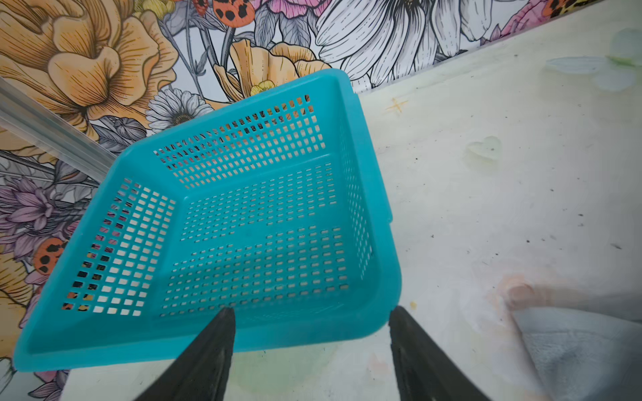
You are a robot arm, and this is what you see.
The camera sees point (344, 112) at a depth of 23.4 centimetres.
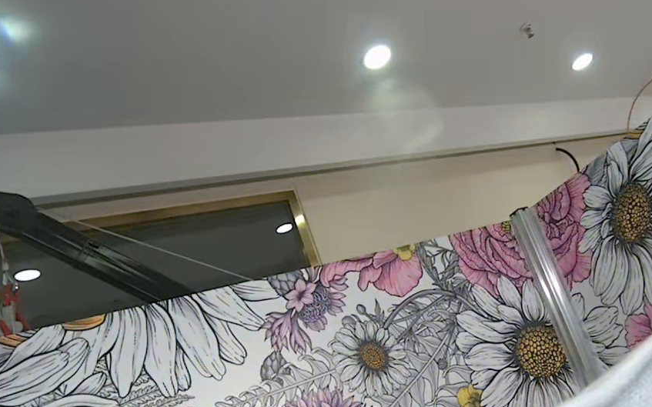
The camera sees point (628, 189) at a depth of 78.9 centimetres.
